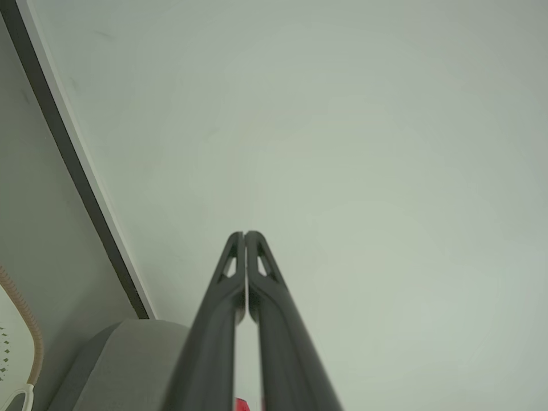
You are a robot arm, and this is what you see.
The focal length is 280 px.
the surface at 51,349 z distance from camera - 20.9 inches
measured depth of the surface at 498,325 - 37.5 inches
viewer distance to the surface at 277,75 - 22.2 inches
depth at the surface at 248,206 - 27.9 inches
depth to the surface at 127,113 - 22.9 inches
depth at the surface at 49,146 - 22.7 inches
direct distance the surface at 248,206–the surface at 51,349 - 21.8 inches
camera depth of the surface at 44,91 - 21.3 inches
